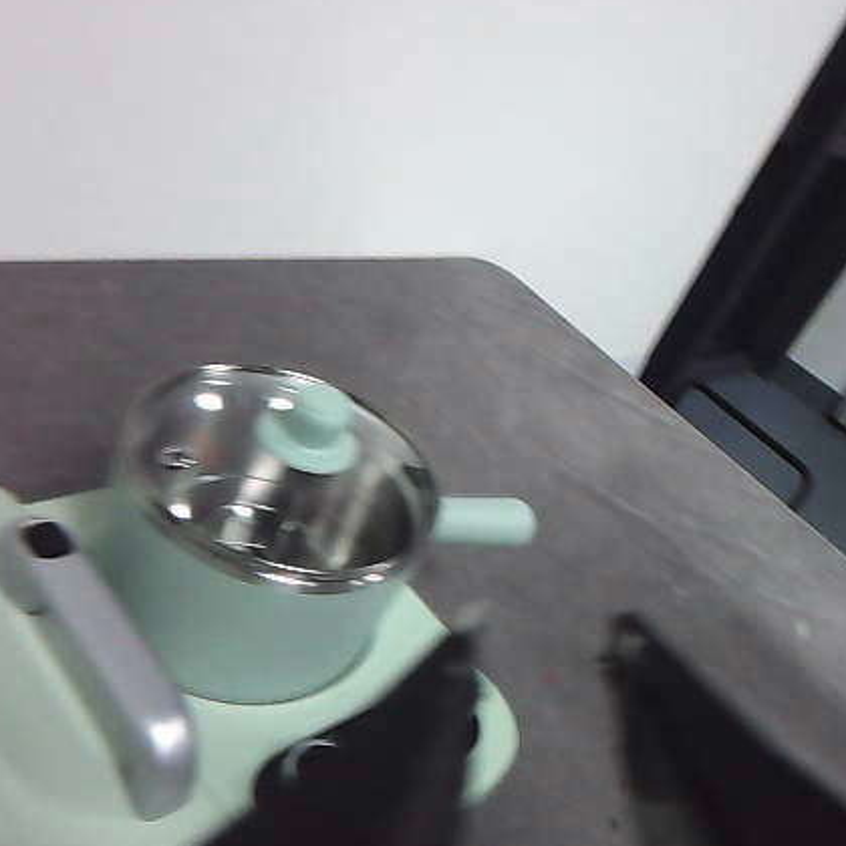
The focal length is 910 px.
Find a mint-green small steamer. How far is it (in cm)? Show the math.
Position in the image: (274, 514)
Edges: (192, 369), (375, 627)
Size in pixels = √((375 - 192)² + (627 - 369)²) = 316 px
True size ≈ 16.5 cm
Distance = focal length · true size / size in pixels = 910 · 16.5 / 316 = 47.5 cm
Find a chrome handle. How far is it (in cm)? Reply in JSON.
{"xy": [135, 706], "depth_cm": 34.9}
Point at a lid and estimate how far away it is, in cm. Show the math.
Position in the image: (260, 466)
Edges: (142, 398), (414, 555)
Size in pixels = √((414 - 142)² + (555 - 398)²) = 314 px
True size ≈ 15.4 cm
Distance = focal length · true size / size in pixels = 910 · 15.4 / 314 = 44.6 cm
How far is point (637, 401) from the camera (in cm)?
105.2
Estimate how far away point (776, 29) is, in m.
1.31
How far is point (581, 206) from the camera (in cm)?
125.6
